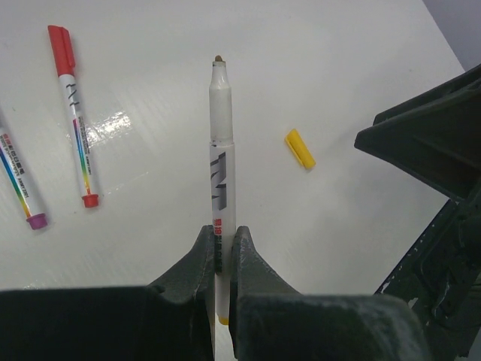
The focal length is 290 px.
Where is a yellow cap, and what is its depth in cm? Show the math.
Location: (300, 149)
Edge pixels: (288, 132), (311, 168)
Size in the image = sqrt((311 - 288)^2 + (168 - 132)^2) = 43 px
Actual size ≈ 4.2 cm
Depth = focal length * actual size / size in the image = 290 * 4.2 / 43 = 28.3 cm
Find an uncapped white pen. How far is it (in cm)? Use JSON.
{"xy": [219, 150], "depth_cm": 10.9}
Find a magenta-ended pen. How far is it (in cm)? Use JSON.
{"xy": [19, 184], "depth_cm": 18.6}
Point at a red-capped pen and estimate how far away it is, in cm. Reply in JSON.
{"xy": [74, 113], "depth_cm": 21.0}
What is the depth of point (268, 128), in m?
0.29
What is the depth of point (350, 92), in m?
0.35
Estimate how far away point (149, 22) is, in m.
0.26
